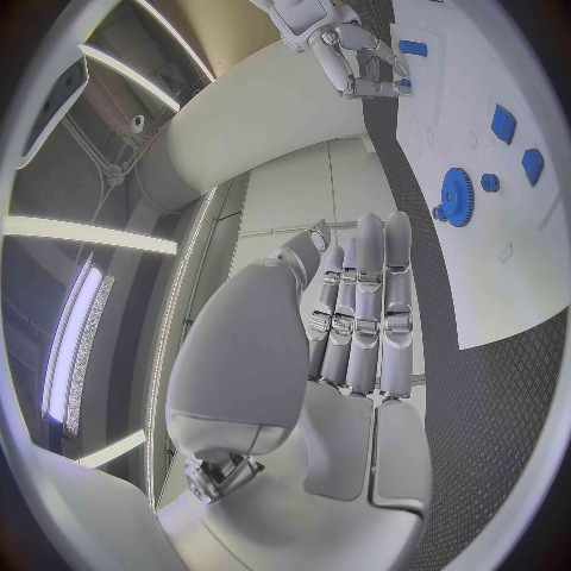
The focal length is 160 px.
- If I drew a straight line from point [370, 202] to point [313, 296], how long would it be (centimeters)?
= 78.2
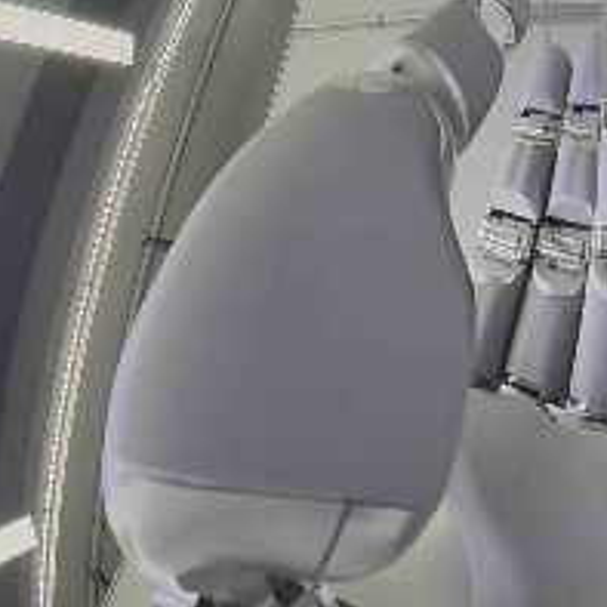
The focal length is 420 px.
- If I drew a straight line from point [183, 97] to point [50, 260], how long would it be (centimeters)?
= 82.4
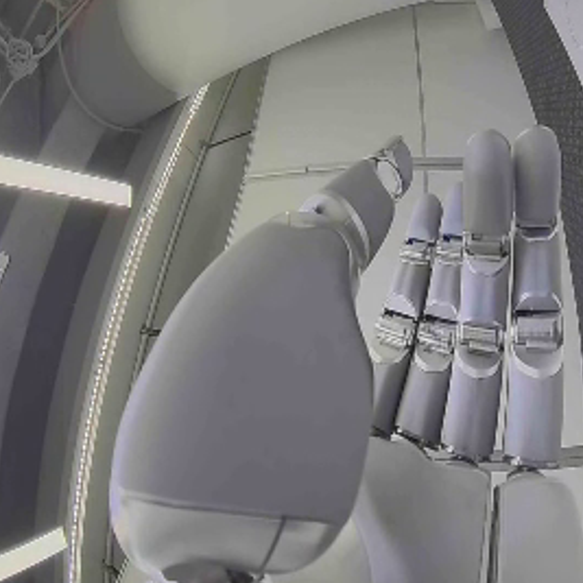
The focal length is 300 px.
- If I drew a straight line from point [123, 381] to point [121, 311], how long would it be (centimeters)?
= 28.2
